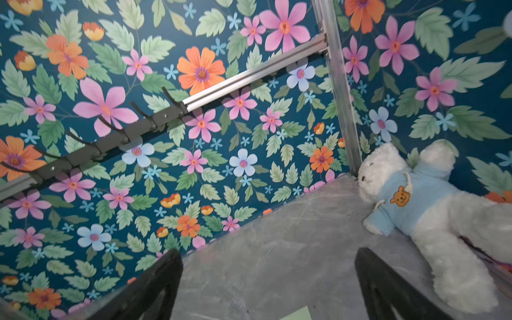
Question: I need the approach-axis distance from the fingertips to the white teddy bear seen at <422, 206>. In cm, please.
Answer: 19.9

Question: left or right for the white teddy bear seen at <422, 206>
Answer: right

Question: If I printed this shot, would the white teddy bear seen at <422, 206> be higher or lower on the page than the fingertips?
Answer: higher

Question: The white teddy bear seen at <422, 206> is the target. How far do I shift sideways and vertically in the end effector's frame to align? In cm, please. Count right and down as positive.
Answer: 29.0, 13.8

